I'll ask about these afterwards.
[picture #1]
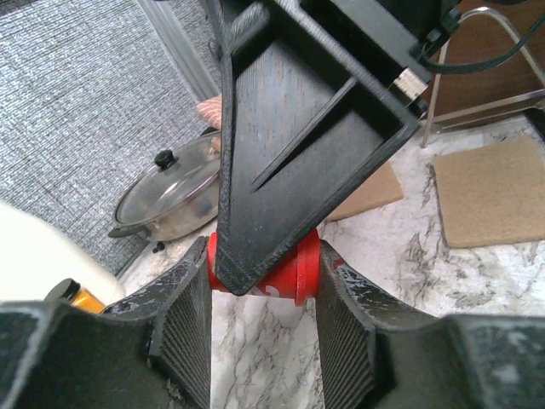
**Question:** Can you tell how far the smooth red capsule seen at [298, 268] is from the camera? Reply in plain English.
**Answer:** The camera sees the smooth red capsule seen at [298, 268] at a depth of 12.4 centimeters.

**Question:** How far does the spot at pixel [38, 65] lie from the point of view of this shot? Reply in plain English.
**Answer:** The spot at pixel [38, 65] is at a depth of 57.2 centimeters.

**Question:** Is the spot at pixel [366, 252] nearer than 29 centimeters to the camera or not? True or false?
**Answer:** false

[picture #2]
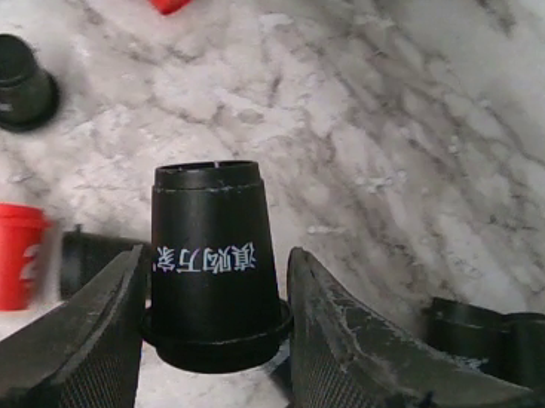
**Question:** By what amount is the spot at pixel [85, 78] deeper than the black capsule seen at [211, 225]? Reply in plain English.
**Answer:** How much farther the spot at pixel [85, 78] is than the black capsule seen at [211, 225] from the camera: 16.1 centimeters.

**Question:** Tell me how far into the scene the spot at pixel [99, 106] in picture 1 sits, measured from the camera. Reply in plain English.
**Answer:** The camera sees the spot at pixel [99, 106] in picture 1 at a depth of 65.5 centimeters.

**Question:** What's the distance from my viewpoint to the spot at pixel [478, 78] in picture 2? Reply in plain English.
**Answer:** The depth of the spot at pixel [478, 78] in picture 2 is 32.1 centimeters.

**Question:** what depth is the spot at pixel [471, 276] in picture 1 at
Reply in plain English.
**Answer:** The camera depth at the spot at pixel [471, 276] in picture 1 is 29.0 centimeters.

